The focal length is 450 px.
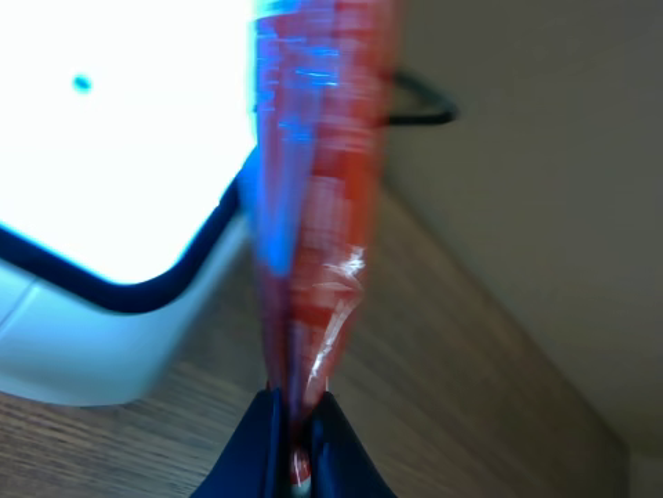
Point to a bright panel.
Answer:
(66, 159)

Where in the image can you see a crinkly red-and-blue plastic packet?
[308, 195]

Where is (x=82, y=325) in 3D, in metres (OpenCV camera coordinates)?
(-0.050, 0.015, 0.086)

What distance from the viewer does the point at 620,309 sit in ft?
1.092

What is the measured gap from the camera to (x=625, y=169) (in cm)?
21.6

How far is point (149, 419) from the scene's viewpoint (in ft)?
0.509

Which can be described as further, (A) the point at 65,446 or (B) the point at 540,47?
(B) the point at 540,47

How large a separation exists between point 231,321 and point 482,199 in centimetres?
16.6

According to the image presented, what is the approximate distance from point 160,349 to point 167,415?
0.256 ft

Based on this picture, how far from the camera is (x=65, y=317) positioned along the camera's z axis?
0.084 m

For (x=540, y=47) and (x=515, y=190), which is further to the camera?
(x=515, y=190)

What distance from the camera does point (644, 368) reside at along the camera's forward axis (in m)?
0.414

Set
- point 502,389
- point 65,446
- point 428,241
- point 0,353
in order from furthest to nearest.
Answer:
point 502,389 > point 428,241 > point 65,446 > point 0,353

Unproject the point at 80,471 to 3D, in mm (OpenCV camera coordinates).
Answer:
(-80, 71, 137)

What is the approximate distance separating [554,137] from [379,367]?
0.480 feet

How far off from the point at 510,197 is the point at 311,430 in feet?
0.702

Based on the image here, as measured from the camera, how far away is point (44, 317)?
8.2 cm

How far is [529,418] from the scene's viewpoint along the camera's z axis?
0.409 m

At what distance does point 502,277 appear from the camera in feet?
1.128
